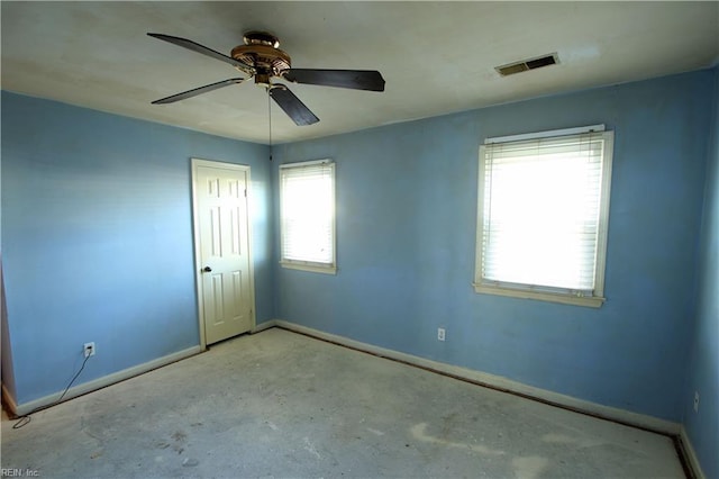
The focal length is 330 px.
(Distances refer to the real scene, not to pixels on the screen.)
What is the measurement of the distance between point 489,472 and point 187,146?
3809 millimetres

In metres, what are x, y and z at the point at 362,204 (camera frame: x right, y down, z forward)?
(0.03, -0.39, 3.60)

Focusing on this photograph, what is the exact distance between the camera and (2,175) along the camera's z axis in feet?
7.77

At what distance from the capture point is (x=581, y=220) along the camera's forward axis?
8.04 feet

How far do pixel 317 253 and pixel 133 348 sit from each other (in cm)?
205

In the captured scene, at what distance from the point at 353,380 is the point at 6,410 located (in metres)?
2.74

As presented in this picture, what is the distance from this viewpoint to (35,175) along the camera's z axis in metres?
2.52

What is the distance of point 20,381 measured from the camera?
2.52m

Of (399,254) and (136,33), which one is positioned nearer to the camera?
(136,33)

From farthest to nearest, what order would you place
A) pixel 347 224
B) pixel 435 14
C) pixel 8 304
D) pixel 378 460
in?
pixel 347 224
pixel 8 304
pixel 378 460
pixel 435 14

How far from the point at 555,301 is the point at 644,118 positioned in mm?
1417

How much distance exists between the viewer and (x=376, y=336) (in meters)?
3.62

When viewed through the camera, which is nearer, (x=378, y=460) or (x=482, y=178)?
(x=378, y=460)

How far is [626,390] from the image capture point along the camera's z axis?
2.39 m

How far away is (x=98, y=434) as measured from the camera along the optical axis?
2285mm

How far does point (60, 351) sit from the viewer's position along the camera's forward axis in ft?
8.84

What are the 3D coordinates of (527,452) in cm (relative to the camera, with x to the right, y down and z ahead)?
(107, 136, 210)

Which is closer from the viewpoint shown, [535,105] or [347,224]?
[535,105]

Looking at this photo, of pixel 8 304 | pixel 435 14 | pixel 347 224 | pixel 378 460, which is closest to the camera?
pixel 435 14

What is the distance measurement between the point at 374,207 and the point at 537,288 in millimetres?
1707

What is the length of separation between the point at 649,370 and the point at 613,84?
6.62 feet

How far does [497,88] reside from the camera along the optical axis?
238cm

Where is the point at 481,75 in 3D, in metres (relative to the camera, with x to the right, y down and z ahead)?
(0.80, -1.07, 2.16)
